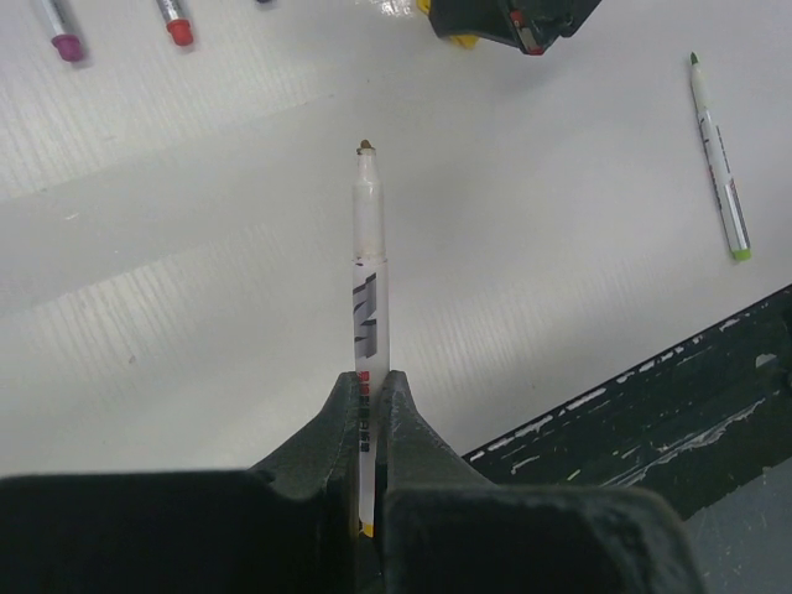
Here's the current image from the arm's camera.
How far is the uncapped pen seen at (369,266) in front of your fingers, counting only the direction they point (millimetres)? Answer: 12 millimetres
